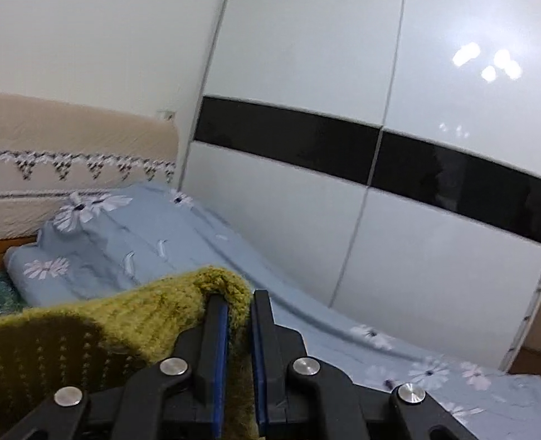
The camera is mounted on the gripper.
How far into the scene is the blue floral quilt at (139, 245), counting from the camera in m? No need to be exact. Use a full sentence.
The camera is separated from the blue floral quilt at (139, 245) by 1.0m.
